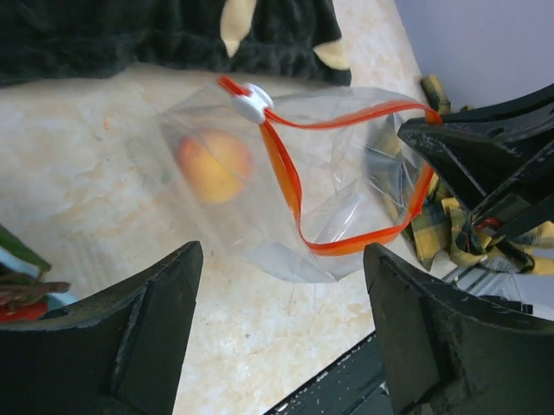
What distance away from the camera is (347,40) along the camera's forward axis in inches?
22.97

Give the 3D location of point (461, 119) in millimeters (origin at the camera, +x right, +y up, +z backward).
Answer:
(114, 56, -213)

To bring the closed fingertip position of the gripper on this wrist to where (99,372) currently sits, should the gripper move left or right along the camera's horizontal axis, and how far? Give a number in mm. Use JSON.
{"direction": "left", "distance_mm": 38}

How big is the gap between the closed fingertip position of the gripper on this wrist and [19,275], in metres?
0.176

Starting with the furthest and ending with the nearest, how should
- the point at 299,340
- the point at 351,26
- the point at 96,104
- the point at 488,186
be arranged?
the point at 351,26 → the point at 299,340 → the point at 96,104 → the point at 488,186

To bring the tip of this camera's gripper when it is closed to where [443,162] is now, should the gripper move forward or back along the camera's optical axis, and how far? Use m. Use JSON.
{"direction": "forward", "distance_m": 0.088}

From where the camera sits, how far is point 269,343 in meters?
0.393

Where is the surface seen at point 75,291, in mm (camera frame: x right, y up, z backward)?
(-186, -76, -302)

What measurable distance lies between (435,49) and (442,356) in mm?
789

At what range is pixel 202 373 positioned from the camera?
0.347m

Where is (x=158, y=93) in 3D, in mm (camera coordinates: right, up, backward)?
(-139, 129, -380)

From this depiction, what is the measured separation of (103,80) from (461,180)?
1.151ft

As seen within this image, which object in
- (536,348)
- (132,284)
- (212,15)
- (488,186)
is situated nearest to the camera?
(536,348)

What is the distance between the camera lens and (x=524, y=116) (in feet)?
0.575

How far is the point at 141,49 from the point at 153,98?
0.070 m

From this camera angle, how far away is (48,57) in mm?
262

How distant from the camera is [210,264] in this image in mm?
374

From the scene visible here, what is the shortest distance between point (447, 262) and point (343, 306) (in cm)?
26.2

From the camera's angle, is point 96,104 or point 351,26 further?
point 351,26

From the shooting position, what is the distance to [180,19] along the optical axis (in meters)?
0.304

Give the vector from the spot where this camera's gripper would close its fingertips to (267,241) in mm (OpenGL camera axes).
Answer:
(-19, -22, -267)

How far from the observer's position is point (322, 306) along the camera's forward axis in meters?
0.443

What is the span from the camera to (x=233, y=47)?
354 mm

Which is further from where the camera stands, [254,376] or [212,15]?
[254,376]

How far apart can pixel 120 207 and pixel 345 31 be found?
18.92 inches

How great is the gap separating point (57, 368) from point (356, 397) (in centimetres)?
46.0

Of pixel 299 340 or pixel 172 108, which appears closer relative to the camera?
pixel 172 108
